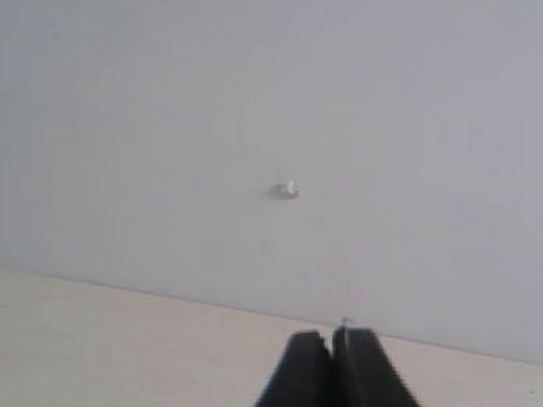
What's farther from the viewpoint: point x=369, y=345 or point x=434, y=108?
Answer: Point x=434, y=108.
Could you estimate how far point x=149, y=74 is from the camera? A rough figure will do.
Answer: 66 cm.
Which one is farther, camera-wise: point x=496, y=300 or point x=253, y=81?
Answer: Point x=496, y=300.
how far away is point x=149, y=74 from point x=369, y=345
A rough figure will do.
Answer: 58 cm.
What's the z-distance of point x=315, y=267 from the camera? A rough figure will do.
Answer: 75 cm.
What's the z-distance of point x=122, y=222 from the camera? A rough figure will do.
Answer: 71 cm.
